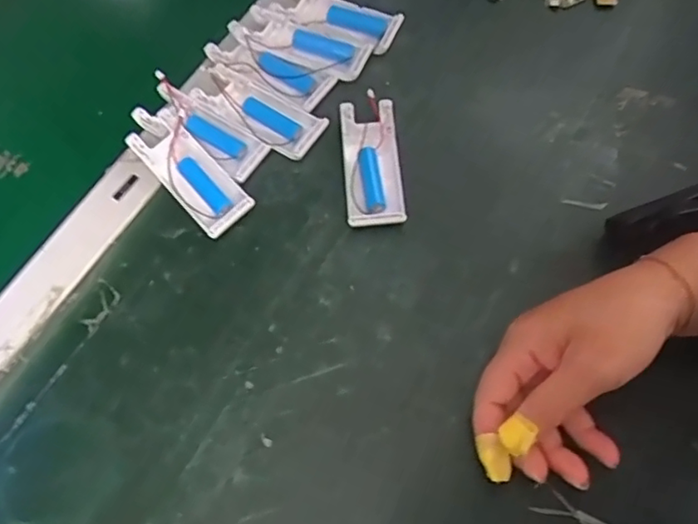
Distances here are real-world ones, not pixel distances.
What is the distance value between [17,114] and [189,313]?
2.807 feet

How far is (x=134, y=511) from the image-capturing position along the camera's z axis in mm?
347

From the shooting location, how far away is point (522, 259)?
408mm

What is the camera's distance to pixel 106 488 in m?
0.354

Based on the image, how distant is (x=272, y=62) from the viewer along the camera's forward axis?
0.472 meters

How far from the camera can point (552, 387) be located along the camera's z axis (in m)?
0.315

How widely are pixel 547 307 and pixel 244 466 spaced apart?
0.652 feet

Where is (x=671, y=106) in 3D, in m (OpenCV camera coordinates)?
(0.246, -0.119, 0.462)

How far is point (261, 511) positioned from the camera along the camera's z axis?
0.342m

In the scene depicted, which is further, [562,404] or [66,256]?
[66,256]

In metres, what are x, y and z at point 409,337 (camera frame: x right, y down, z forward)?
(0.039, 0.048, 0.386)

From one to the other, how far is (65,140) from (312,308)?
0.886 m

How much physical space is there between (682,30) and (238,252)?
1.298ft

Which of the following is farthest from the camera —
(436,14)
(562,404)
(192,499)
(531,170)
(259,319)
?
(436,14)

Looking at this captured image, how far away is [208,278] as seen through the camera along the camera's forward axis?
41.1 centimetres

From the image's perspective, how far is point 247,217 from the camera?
0.429 m

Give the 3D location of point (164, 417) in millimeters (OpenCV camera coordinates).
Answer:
(-115, 96, 369)

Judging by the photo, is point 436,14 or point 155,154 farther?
point 436,14

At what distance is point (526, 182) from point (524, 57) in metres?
0.123

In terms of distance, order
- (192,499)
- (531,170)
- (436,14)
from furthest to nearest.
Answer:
1. (436,14)
2. (531,170)
3. (192,499)

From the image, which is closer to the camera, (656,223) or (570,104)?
(656,223)

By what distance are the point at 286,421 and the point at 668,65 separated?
39.6 centimetres

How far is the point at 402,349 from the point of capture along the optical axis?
1.250ft
